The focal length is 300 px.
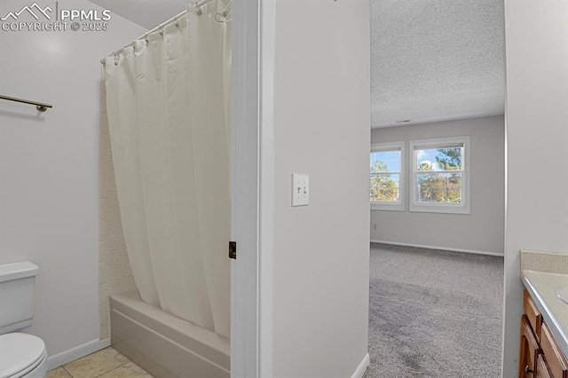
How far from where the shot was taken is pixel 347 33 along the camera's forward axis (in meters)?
1.56

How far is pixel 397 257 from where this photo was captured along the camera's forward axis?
5.02 meters

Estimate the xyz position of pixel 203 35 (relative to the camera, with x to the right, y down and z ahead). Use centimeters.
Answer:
(-41, -80, 154)

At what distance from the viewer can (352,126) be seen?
1.66 meters

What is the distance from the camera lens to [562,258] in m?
1.27

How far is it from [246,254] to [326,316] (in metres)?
0.64

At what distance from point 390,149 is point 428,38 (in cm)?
364

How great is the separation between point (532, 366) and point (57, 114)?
2.86m

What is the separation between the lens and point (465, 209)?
534 cm

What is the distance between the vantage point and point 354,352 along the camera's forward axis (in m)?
1.75

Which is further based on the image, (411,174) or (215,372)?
(411,174)

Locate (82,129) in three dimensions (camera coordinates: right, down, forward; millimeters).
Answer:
(-1431, -418, 2121)

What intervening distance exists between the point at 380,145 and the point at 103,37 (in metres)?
5.23

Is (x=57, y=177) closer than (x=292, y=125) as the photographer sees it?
No

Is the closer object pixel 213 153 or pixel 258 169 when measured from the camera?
pixel 258 169

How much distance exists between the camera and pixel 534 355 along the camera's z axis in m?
1.11

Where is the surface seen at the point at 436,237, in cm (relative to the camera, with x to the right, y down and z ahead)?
(286, 91, 563)

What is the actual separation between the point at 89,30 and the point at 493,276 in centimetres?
504

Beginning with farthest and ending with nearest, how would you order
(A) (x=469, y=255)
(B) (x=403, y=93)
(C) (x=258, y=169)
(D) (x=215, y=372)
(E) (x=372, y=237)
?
(E) (x=372, y=237) → (A) (x=469, y=255) → (B) (x=403, y=93) → (D) (x=215, y=372) → (C) (x=258, y=169)

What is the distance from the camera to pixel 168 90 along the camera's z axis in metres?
1.75

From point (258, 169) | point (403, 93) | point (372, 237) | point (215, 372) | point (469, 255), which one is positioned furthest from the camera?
point (372, 237)

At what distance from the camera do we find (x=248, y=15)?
3.26ft

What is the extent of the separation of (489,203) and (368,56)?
4.52 m
